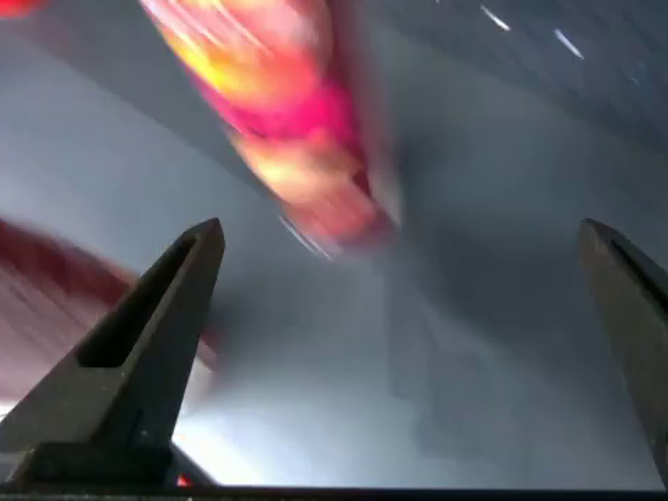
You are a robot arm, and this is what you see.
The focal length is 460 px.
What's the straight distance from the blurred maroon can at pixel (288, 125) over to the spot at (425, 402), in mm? 149
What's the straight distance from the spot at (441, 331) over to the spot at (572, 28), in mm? 174
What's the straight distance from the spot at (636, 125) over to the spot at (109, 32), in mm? 378
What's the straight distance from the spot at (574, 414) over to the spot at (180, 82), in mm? 321
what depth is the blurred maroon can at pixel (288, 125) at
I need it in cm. 15.2
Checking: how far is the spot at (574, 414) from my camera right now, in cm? 21.2
